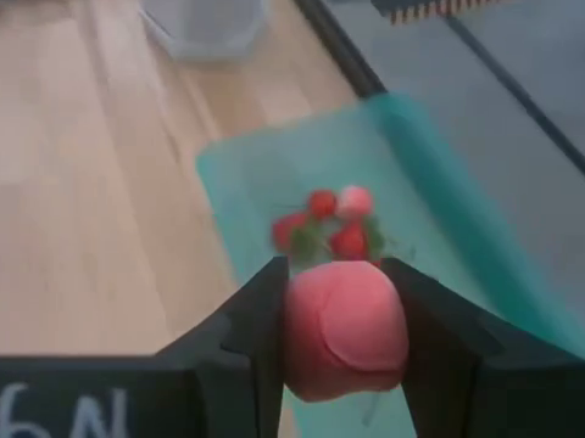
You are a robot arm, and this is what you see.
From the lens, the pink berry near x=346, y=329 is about 8cm away.
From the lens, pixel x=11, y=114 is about 35cm away.
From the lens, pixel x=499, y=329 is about 7cm away.
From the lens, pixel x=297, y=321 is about 8cm away.
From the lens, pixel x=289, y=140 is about 31cm away.
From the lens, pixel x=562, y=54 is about 167cm away.
